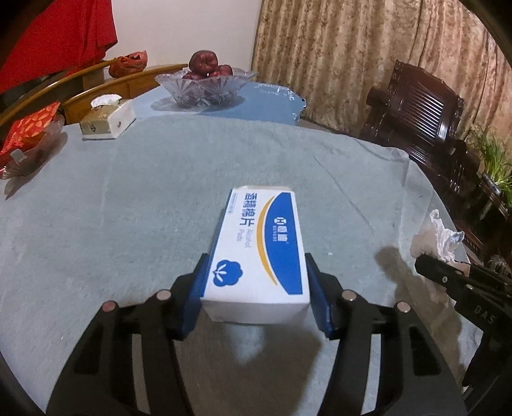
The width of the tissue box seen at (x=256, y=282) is 5.3 centimeters.
